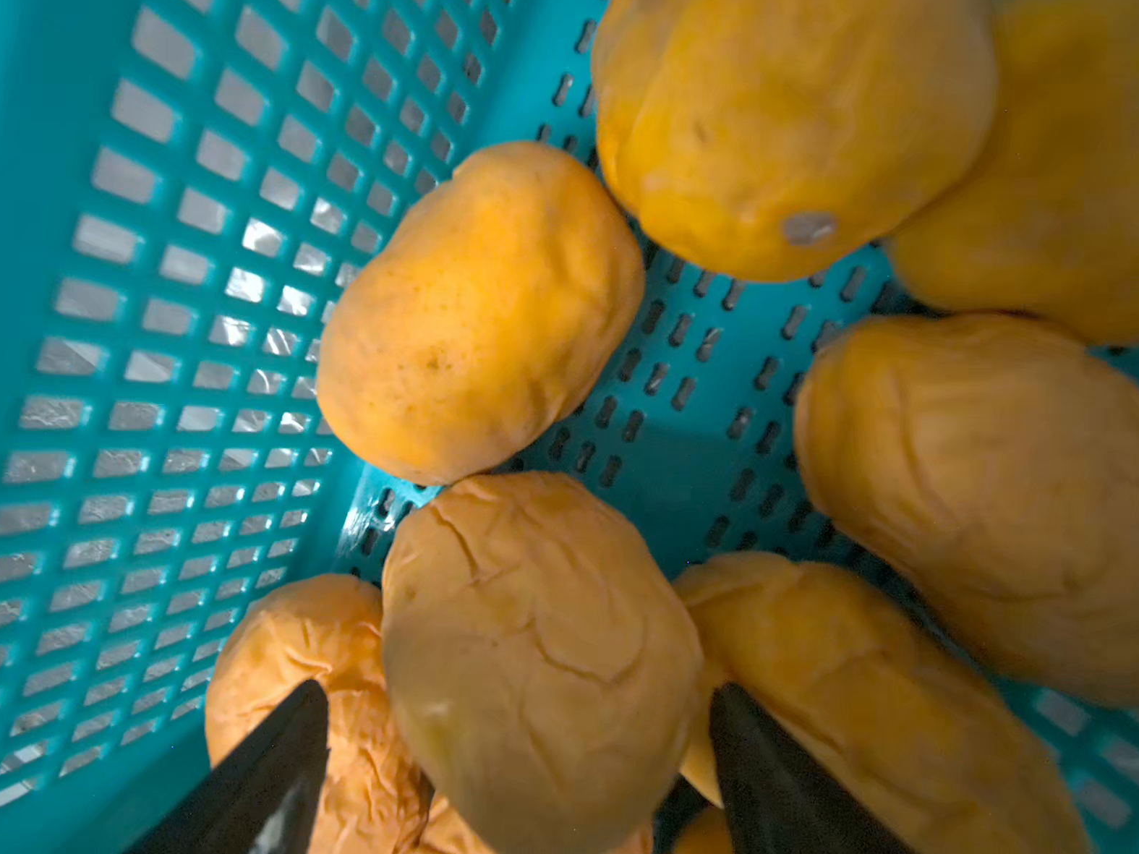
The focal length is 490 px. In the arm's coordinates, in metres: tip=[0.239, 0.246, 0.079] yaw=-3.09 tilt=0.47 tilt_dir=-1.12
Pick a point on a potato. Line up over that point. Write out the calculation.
Potato: pixel (539, 634)
Spot straight below the gripper: (530, 703)
Gap right in the picture: about 0.003 m
Gap up in the picture: about 0.016 m
Picture right, in the arm's axes = (cos(yaw), sin(yaw)) = (cos(-3.09), sin(-3.09)) = (-0.999, -0.052)
Picture up, in the arm's axes = (-sin(yaw), cos(yaw)) = (0.052, -0.999)
Move = gap right * picture right + gap up * picture up = 0.003 * (-0.999, -0.052) + 0.016 * (0.052, -0.999) = (-0.002, -0.016) m
Target = tip + move = (0.239, 0.246) + (-0.002, -0.016) = (0.237, 0.230) m
Length of the move = sqrt((-0.002)^2 + (-0.016)^2) = 0.016 m
Lined up already (within 0.02 m)? 0.016 < 0.02, so yes
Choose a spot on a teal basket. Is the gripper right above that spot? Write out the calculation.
Teal basket: pixel (163, 158)
Spot straight below the gripper: (530, 703)
Gap right in the picture: about -0.060 m
Gap up in the picture: about 0.093 m
Picture right, in the arm's axes = (cos(yaw), sin(yaw)) = (cos(-3.09), sin(-3.09)) = (-0.999, -0.052)
Picture up, in the arm's axes = (-sin(yaw), cos(yaw)) = (0.052, -0.999)
Move = gap right * picture right + gap up * picture up = -0.060 * (-0.999, -0.052) + 0.093 * (0.052, -0.999) = (0.065, -0.090) m
Target = tip + move = (0.239, 0.246) + (0.065, -0.090) = (0.304, 0.156) m
Length of the move = sqrt(0.065^2 + (-0.090)^2) = 0.111 m
Lined up (within 0.02 m)? 0.111 >= 0.02, so no
